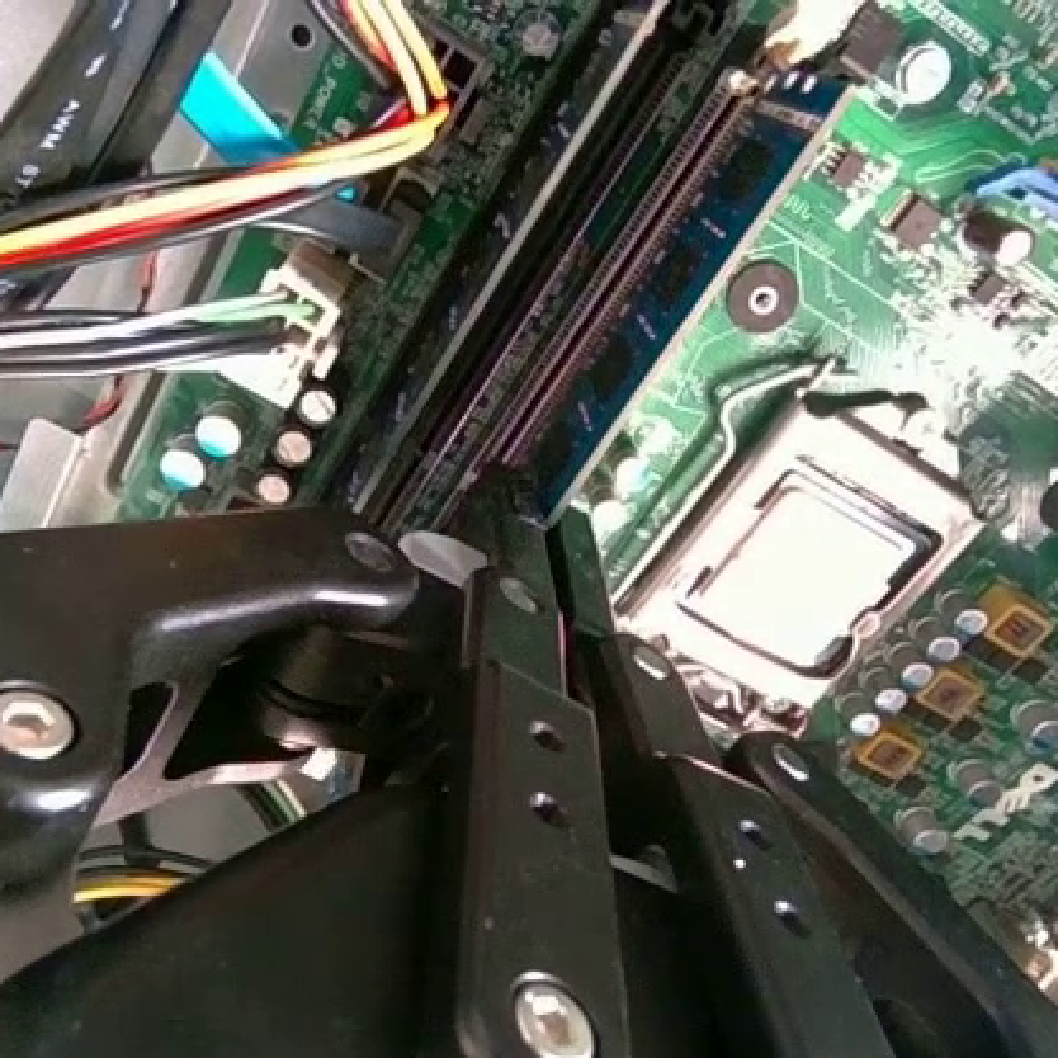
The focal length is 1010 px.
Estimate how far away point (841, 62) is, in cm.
13.3
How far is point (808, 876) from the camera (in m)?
0.096
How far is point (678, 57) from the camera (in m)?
0.142
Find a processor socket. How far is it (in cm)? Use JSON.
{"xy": [800, 556], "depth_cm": 18.7}
